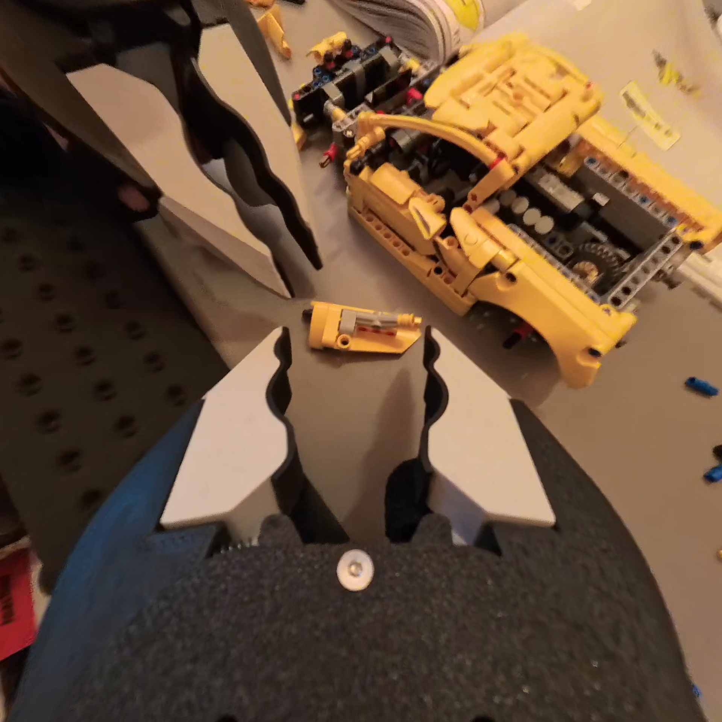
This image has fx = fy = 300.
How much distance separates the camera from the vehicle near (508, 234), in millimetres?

Approximately 142mm

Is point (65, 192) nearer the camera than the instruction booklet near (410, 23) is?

Yes

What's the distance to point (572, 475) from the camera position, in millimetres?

Approximately 69mm

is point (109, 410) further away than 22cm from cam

No

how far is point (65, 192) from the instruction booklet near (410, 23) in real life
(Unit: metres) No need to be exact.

Approximately 0.25m

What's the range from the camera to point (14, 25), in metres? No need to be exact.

Approximately 0.09m

